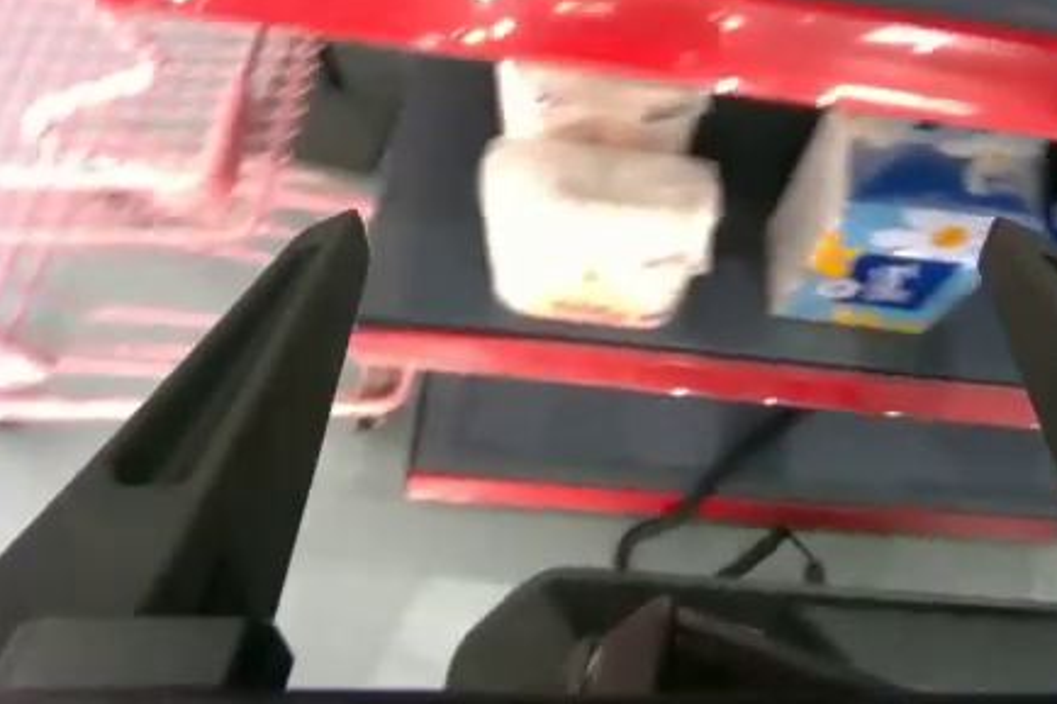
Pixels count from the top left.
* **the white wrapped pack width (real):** 16.2 cm
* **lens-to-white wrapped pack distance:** 56.6 cm
